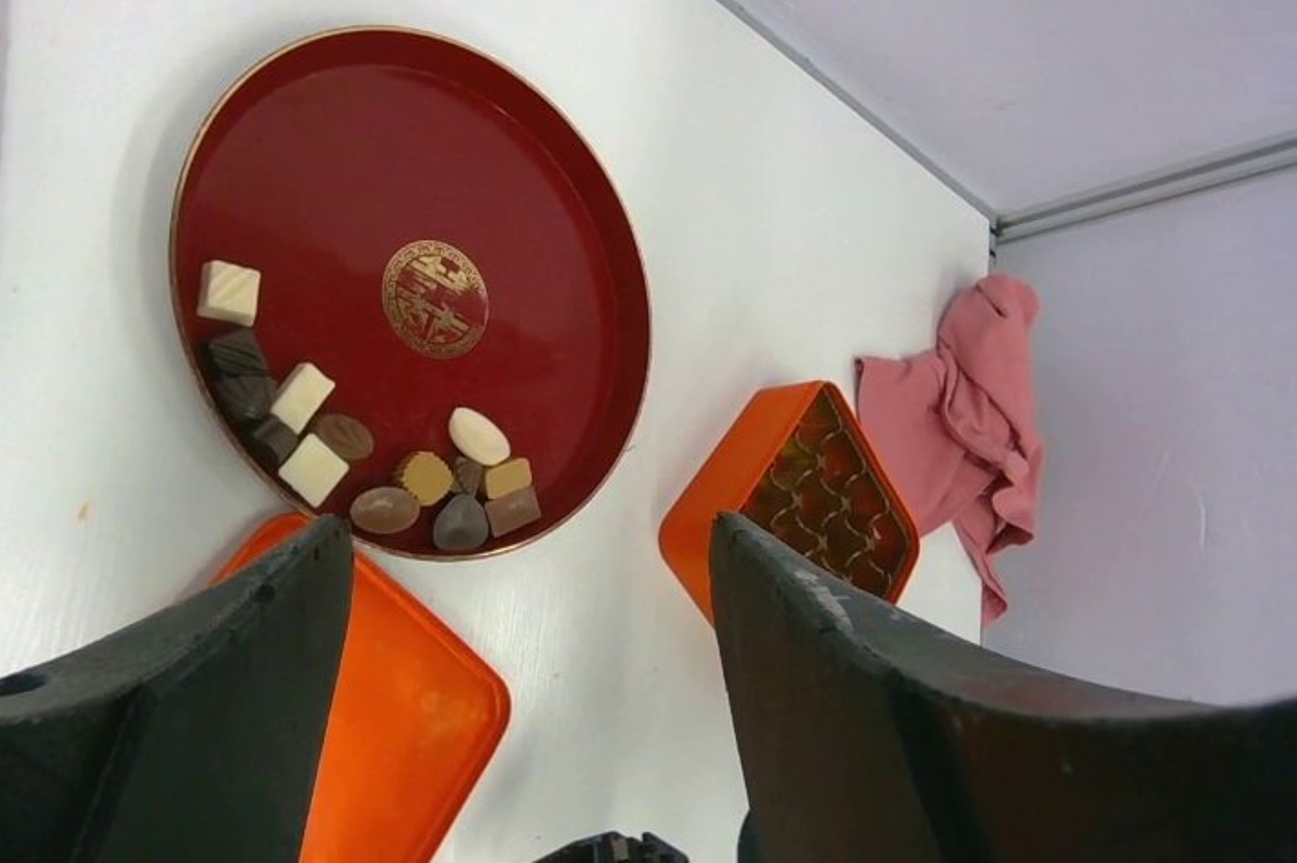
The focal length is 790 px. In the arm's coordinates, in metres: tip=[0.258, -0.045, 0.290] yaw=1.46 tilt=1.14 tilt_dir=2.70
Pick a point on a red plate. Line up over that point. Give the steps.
Red plate: at (394, 181)
Spot straight below the gripper: (199, 541)
Error right in the picture ≈ 0.093 m
Error up in the picture ≈ 0.207 m
Picture right, in the arm's axes = (cos(yaw), sin(yaw)) = (cos(1.46), sin(1.46)) = (0.111, 0.994)
Picture up, in the arm's axes = (-sin(yaw), cos(yaw)) = (-0.994, 0.111)
Move = error right * picture right + error up * picture up = 0.093 * (0.111, 0.994) + 0.207 * (-0.994, 0.111) = (-0.195, 0.115) m
Goal = tip + move = (0.258, -0.045) + (-0.195, 0.115) = (0.063, 0.070) m
Length of the move = sqrt((-0.195)^2 + 0.115^2) = 0.226 m
Lined up before the move (within 0.02 m)? 0.226 >= 0.02, so no
